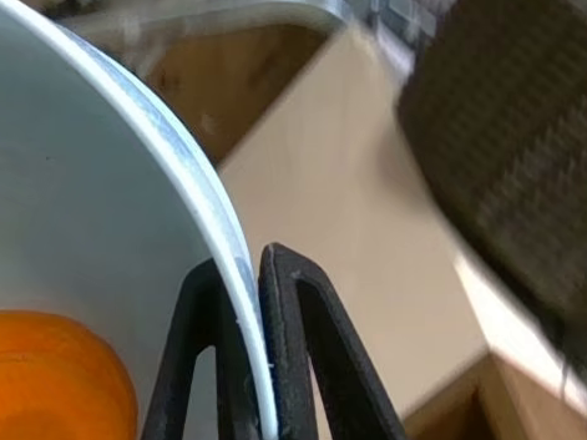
Estimate depth: pixel (x=444, y=355). [cm] Tell me briefly.
I'd estimate 50.8 centimeters.
Pixel (x=410, y=182): more than 40 centimeters from the lens or not? Write 1 for yes and 0 for no.
1
I'm trying to figure out if pixel (x=339, y=166) or pixel (x=565, y=148) is closer to the camera. Which? Tell me briefly.
pixel (x=565, y=148)
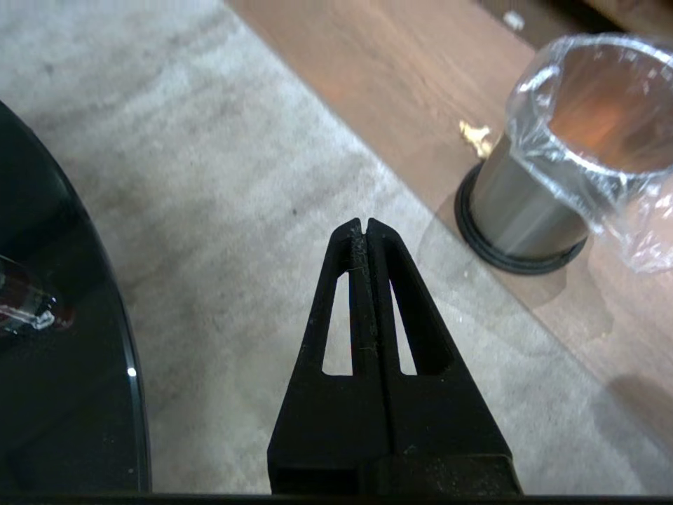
Estimate depth: pixel (x=569, y=445). [cm] Tell me briefly.
I'd estimate 68.6 centimeters.
The rug seen at (x=213, y=175): more than 200 centimeters from the lens or not? Write 1 for yes and 0 for no.
0
I'm trying to figure out if pixel (x=660, y=439) or pixel (x=627, y=260) is closer to the camera. Which? Tell me briefly.
pixel (x=627, y=260)
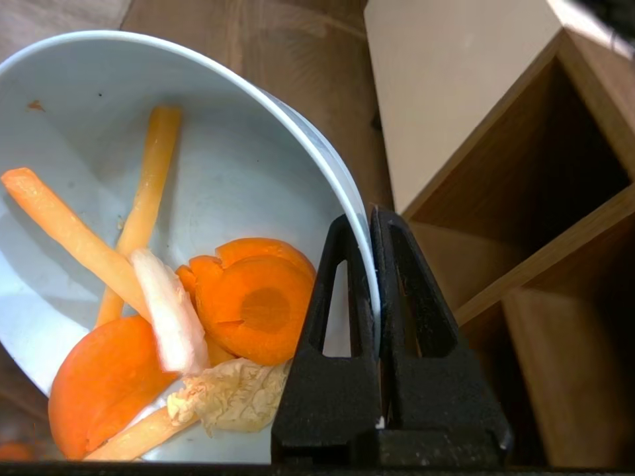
Estimate depth: pixel (x=576, y=122). [cm] Tell me briefly.
I'd estimate 44.6 centimeters.
The dish seen at (x=107, y=166): more than 30 centimeters from the lens or not? Write 1 for yes and 0 for no.
0
I'm trying to figure out if pixel (x=414, y=91) or pixel (x=225, y=183) is closer to the camera. Which? Tell me briefly.
pixel (x=225, y=183)
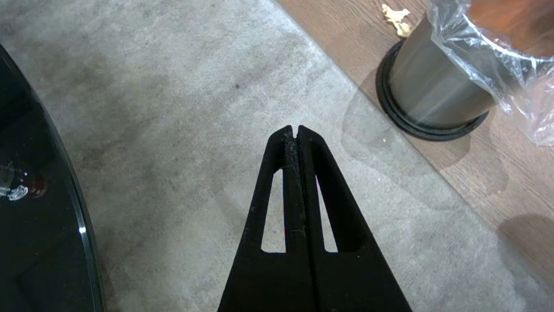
Estimate depth: pixel (x=131, y=64). [cm] Tell me briefly.
I'd estimate 78.5 centimeters.
The trash bin seen at (x=434, y=91): more than 50 centimeters from the lens or not? Write 1 for yes and 0 for no.
1
I'm trying to figure out if pixel (x=269, y=88) or pixel (x=418, y=34) is closer to the camera. Which? Tell me briefly.
pixel (x=418, y=34)
